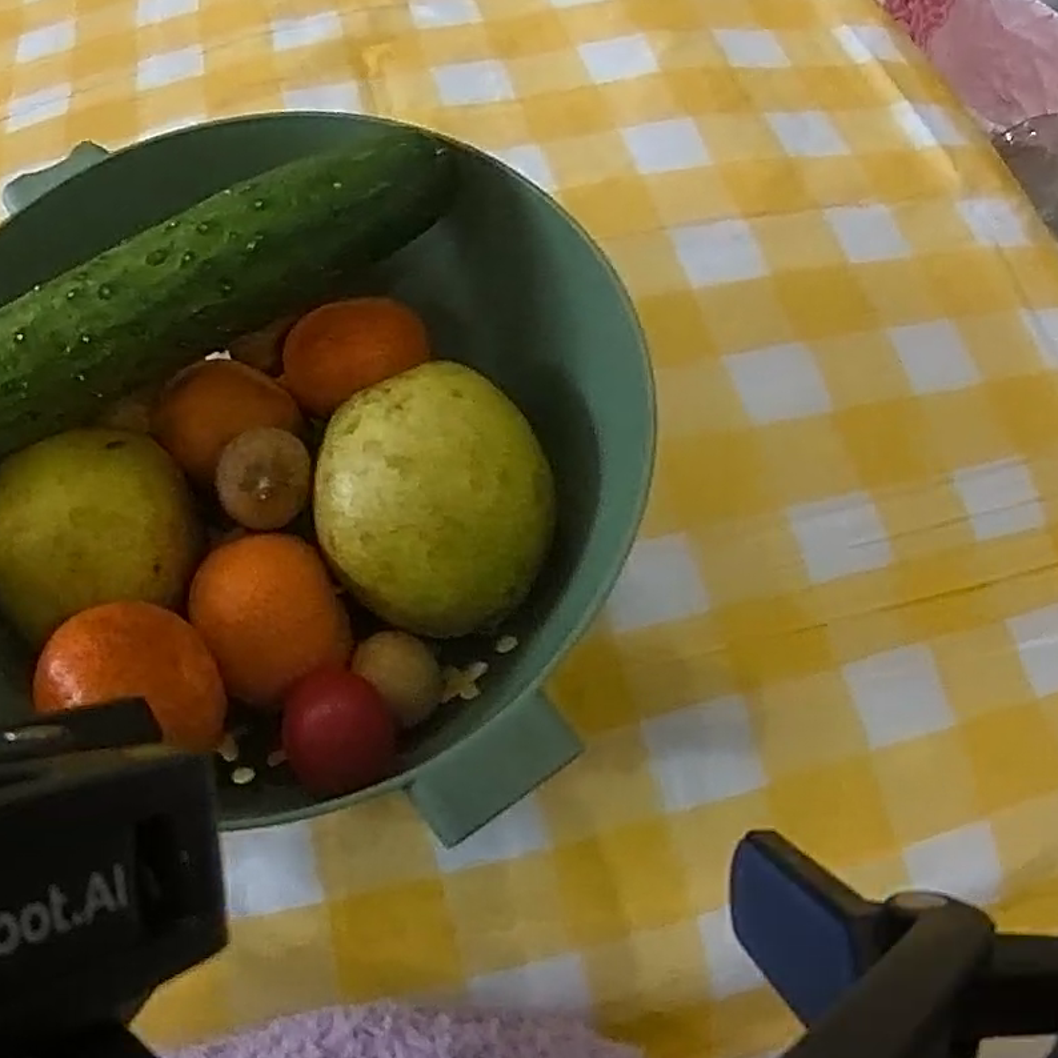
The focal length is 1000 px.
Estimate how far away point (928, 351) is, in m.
0.315
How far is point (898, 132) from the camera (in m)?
0.355
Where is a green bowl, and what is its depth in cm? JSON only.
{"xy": [512, 289], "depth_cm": 26.8}
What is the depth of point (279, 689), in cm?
25.6
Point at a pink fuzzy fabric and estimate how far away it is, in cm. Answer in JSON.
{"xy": [387, 1048], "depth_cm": 21.4}
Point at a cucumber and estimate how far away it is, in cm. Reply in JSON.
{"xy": [253, 253], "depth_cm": 24.8}
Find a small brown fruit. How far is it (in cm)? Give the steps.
Location: (260, 483)
Endpoints: (263, 428), (263, 530)
Span in pixels = 530 - 428 = 102 px
Physical span ~ 2.8 cm
Depth = focal length * physical span / span in pixels = 1000 * 2.8 / 102 = 27.5 cm
